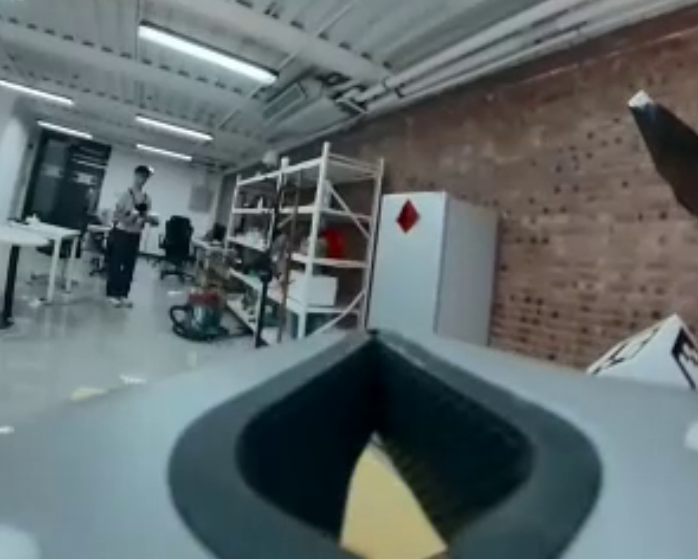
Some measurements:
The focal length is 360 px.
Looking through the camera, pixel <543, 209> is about 1.94 m away.
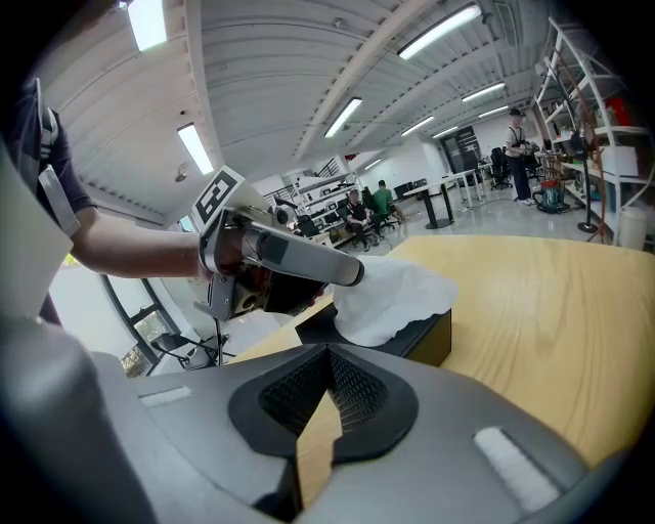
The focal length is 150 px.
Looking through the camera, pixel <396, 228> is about 3.47 m away.
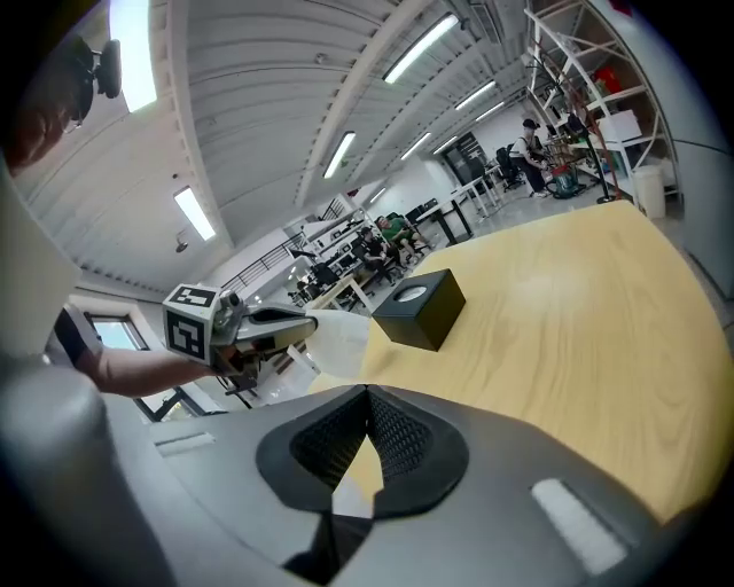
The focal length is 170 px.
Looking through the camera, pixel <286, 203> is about 3.58 m away.
